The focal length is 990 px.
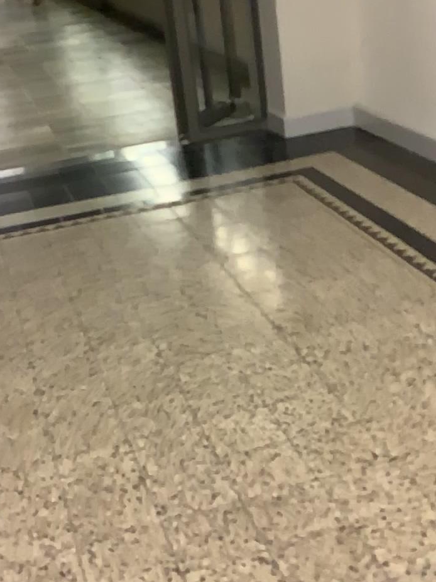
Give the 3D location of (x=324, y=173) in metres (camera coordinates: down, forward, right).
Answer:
(-0.59, 4.93, 0.53)

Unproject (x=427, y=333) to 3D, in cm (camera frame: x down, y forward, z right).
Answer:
(13, 312, 66)

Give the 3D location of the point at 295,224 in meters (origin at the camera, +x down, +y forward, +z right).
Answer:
(-0.28, 4.24, 0.34)

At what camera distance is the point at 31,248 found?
4.32 metres

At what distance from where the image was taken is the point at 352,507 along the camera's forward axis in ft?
7.65

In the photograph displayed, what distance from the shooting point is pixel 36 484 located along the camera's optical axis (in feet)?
8.46

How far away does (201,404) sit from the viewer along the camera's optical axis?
9.43 feet

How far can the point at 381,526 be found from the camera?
7.40 ft

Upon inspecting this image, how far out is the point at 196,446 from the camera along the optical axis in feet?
8.73

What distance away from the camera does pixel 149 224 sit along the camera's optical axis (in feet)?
14.6

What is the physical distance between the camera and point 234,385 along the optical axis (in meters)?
2.96

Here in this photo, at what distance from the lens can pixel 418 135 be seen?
4.94 m
